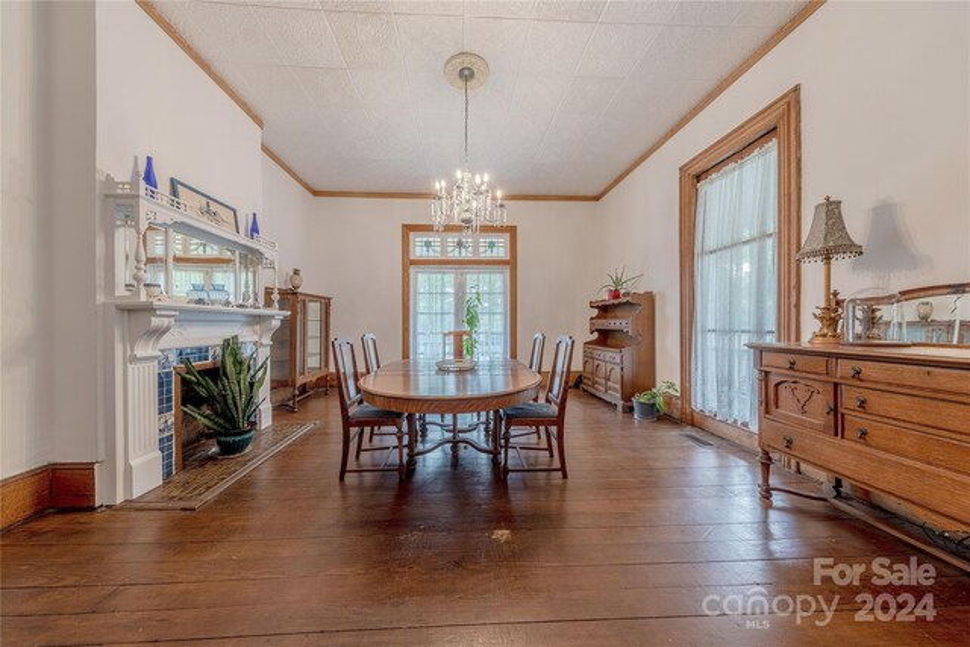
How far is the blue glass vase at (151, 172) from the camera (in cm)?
236.3
